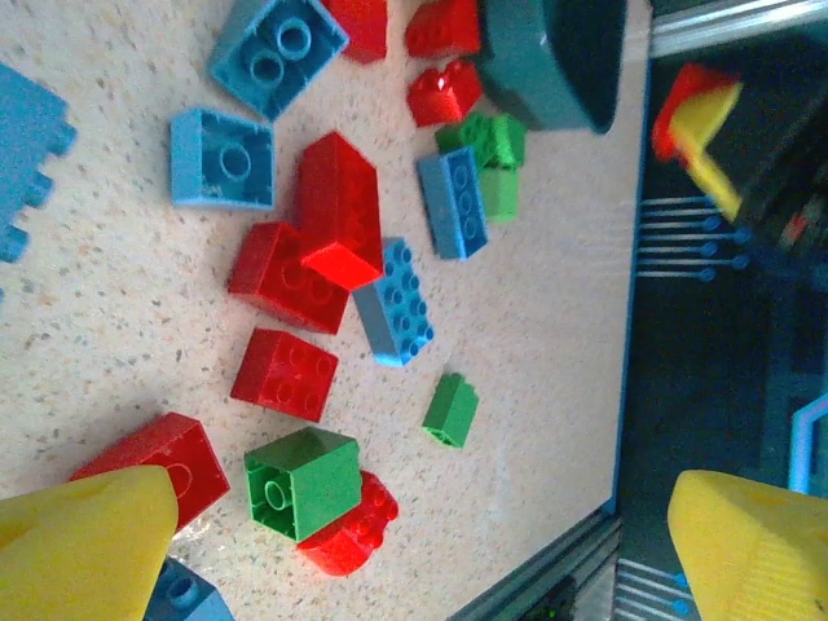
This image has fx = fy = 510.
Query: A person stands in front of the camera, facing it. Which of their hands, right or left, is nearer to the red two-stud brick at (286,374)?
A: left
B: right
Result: B
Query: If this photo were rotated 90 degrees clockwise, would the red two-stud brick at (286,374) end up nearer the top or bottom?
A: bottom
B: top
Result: B
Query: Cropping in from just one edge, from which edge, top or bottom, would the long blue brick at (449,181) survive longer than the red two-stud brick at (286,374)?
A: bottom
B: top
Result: A
